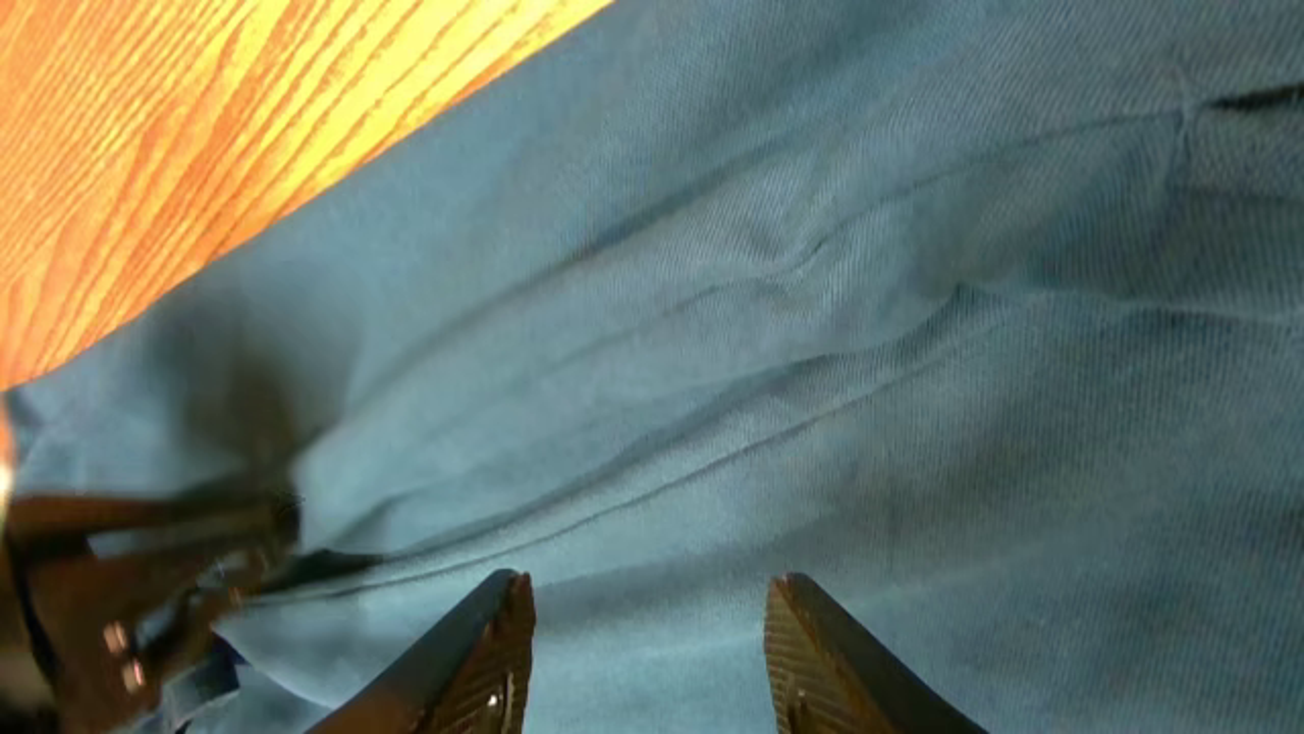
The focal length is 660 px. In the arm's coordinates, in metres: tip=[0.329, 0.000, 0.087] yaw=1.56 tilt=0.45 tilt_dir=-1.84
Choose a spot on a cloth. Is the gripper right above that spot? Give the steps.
Cloth: at (811, 294)
Where the gripper would land: (787, 410)
Offset right in the image ≈ 0.006 m
Offset up in the image ≈ 0.032 m
Image right, in the arm's axes = (cos(yaw), sin(yaw)) = (cos(1.56), sin(1.56)) = (0.011, 1.000)
Image up, in the arm's axes = (-sin(yaw), cos(yaw)) = (-1.000, 0.011)
Move = offset right × image right + offset up × image up = 0.006 × (0.011, 1.000) + 0.032 × (-1.000, 0.011) = (-0.032, 0.006) m
Goal = tip + move = (0.329, 0.000) + (-0.032, 0.006) = (0.297, 0.006) m
Length of the move = √((-0.032)² + 0.006²) = 0.033 m
Lined up (within 0.02 m)? 0.033 ≥ 0.02, so no
